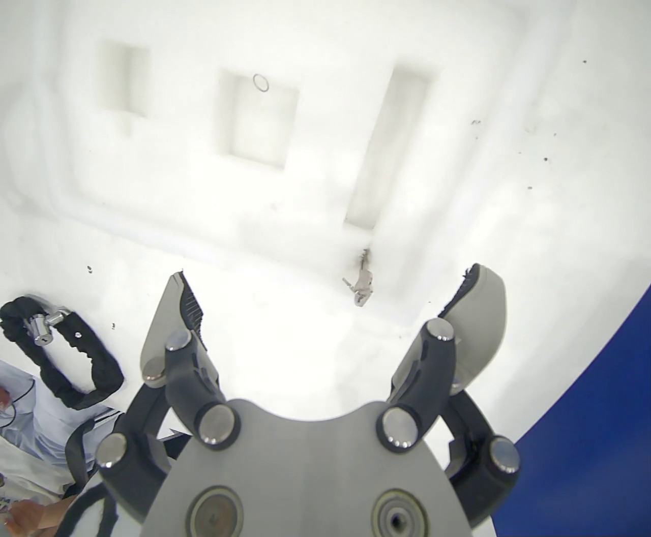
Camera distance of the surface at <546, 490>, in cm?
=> I'd estimate 24.5 cm.
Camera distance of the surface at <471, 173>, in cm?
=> I'd estimate 15.0 cm.
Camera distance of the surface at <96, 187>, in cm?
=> I'd estimate 17.6 cm.
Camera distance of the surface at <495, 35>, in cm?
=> I'd estimate 11.6 cm.
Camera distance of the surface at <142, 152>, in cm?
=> I'd estimate 16.3 cm.
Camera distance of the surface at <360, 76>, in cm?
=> I'd estimate 13.1 cm.
